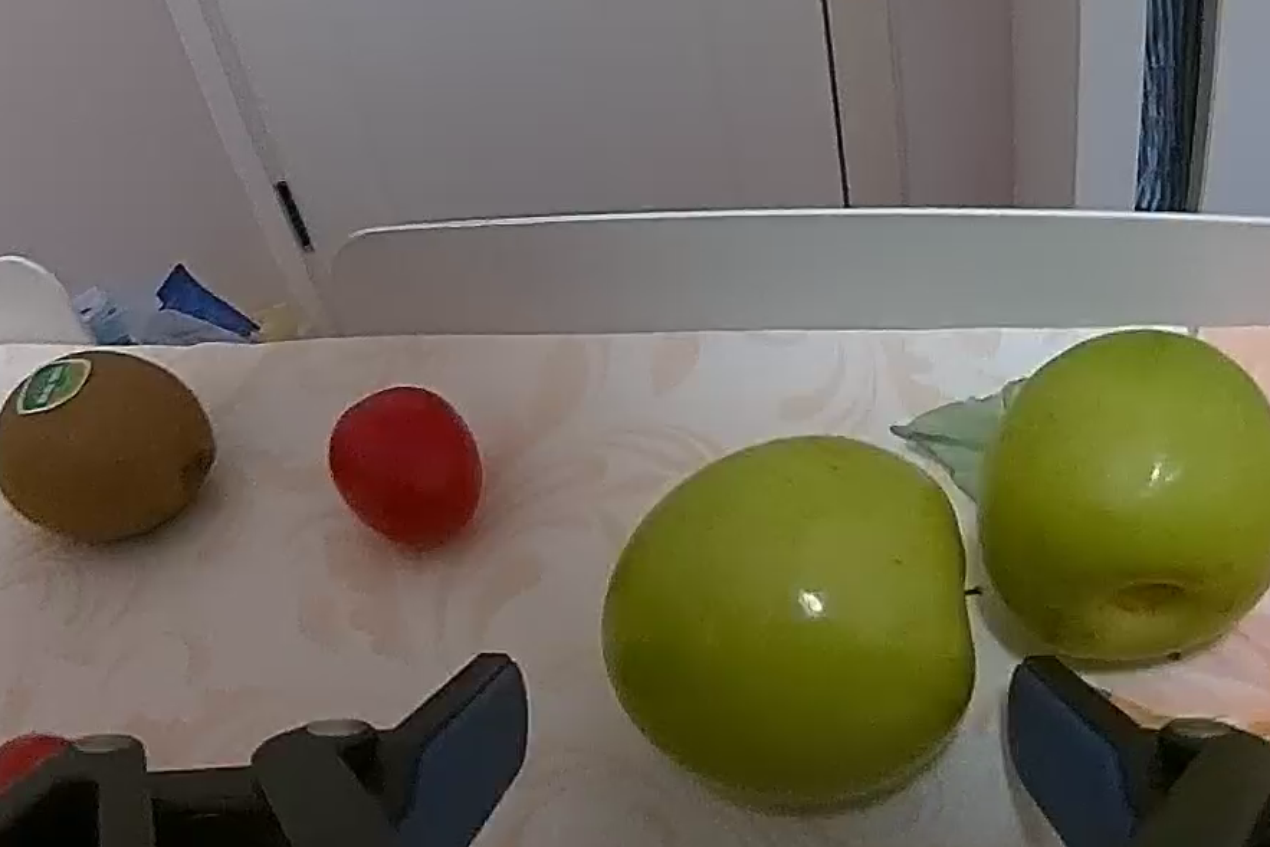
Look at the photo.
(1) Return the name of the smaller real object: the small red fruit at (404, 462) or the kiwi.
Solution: small red fruit
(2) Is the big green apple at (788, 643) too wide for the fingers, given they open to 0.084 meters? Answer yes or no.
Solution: no
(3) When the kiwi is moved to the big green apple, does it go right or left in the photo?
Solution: right
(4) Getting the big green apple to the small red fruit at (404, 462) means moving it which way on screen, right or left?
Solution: left
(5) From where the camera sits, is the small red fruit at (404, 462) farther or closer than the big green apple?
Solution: farther
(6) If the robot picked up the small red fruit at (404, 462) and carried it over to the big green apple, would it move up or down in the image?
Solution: down
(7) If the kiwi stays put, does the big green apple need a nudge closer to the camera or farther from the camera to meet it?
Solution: farther
